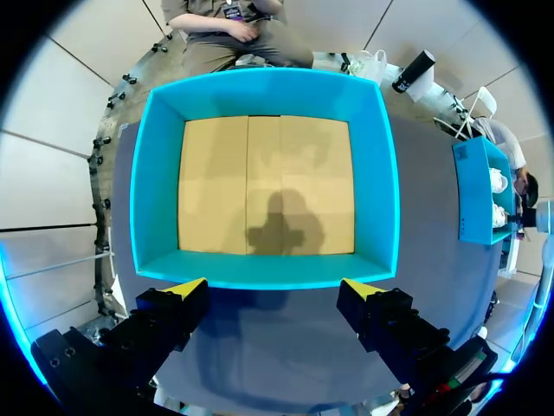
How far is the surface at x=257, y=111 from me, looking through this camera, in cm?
32.3
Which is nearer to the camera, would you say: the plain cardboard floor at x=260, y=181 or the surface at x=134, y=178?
surface at x=134, y=178
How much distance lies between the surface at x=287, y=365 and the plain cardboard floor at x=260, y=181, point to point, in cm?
44.8
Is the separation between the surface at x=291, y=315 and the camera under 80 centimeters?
yep
